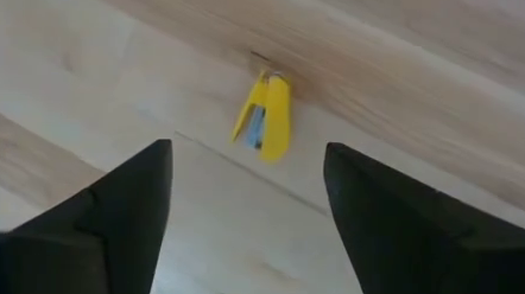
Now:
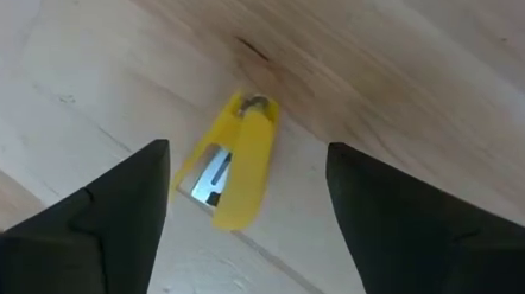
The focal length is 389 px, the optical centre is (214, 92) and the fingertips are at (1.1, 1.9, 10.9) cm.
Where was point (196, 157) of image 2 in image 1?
[243, 116]
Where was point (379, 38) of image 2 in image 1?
[336, 36]
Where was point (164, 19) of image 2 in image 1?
[201, 48]
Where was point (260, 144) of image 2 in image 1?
[282, 100]
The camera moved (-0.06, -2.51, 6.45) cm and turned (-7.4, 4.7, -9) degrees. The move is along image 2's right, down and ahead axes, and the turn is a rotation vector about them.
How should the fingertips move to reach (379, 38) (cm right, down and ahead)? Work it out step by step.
Match in image 1: (336, 36)
Lens distortion: small
With the camera's turn undone = (336, 36) rotated by (7.4, -4.7, 9) degrees = (315, 3)
Disparity in x = 315 - 379 = -64 px
Pixels from centre = 315 - 214 = 101 px
Depth = (focal length * move right - pixels from centre * move ahead) / disparity = (389 * (-0.06) - 101 * 6.45) / (-64) = (-23.34 - 651.45) / (-64) = -674.79 / (-64) = 10.5 cm
Right of the camera = (x - centre x) * depth / focal length = (379 - 214) * 10.5 / 389 = 4.5 cm
Down from the camera = (y - centre y) * depth / focal length = (38 - 92) * 10.5 / 389 = -1.5 cm
Offset = (right, down, depth) - fingertips = (4.5, -1.5, 10.5) - (1.1, 1.9, 10.9) = (3.4, -3.4, -0.4) cm
If I closed now, would that point be between the fingertips? no
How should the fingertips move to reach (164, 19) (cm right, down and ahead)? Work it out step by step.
Match in image 1: (201, 48)
Lens distortion: small
With the camera's turn undone = (201, 48) rotated by (7.4, -4.7, 9) degrees = (180, -8)
Disparity in y = -8 - 19 = -27 px
Pixels from centre = -8 - 92 = -100 px
Depth = (focal length * move down - pixels from centre * move ahead) / disparity = (389 * (-2.51) - (-100) * 6.45) / (-27) = (-976.39 - (-645)) / (-27) = -331.39 / (-27) = 12.3 cm
Right of the camera = (x - centre x) * depth / focal length = (164 - 214) * 12.3 / 389 = -1.6 cm
Down from the camera = (y - centre y) * depth / focal length = (19 - 92) * 12.3 / 389 = -2.3 cm
Offset = (right, down, depth) - fingertips = (-1.6, -2.3, 12.3) - (1.1, 1.9, 10.9) = (-2.7, -4.2, 1.4) cm
If I closed now, would that point be between the fingertips? no
